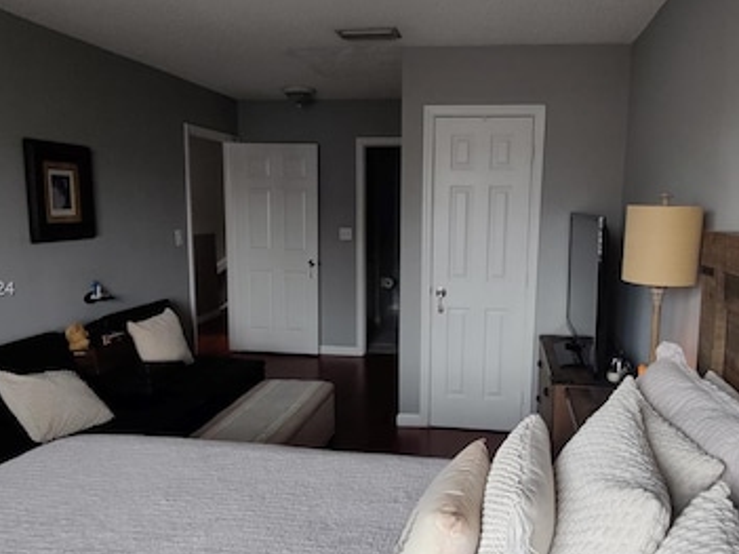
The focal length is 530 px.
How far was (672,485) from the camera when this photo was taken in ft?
3.16

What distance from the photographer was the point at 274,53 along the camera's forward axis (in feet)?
11.8

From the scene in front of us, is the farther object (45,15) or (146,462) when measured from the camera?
(45,15)

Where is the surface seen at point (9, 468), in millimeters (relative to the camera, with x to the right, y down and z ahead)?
(-1089, 592, 1739)

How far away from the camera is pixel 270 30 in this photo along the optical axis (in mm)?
3108

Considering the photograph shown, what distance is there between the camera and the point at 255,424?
2.66 m

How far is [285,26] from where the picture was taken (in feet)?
9.92

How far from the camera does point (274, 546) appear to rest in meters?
1.29

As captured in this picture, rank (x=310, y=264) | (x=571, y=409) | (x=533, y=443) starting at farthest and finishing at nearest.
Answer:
1. (x=310, y=264)
2. (x=571, y=409)
3. (x=533, y=443)

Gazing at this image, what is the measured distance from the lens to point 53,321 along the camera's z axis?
10.7ft

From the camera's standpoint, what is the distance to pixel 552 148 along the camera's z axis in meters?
3.27

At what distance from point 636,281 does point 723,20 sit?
36.6 inches

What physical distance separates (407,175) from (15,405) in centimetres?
238

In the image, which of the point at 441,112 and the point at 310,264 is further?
the point at 310,264

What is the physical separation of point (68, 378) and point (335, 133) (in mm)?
3279

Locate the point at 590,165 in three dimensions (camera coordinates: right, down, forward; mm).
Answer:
(1400, -695, 3237)

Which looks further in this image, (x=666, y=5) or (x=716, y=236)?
(x=666, y=5)

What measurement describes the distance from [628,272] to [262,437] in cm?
176

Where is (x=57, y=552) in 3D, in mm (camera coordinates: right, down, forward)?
(-716, 647, 1306)

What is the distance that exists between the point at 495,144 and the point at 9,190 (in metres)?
2.73

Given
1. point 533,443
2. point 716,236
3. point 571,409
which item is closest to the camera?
point 533,443

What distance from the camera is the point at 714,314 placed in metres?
1.53

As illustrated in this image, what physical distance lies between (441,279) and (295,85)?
2.15m
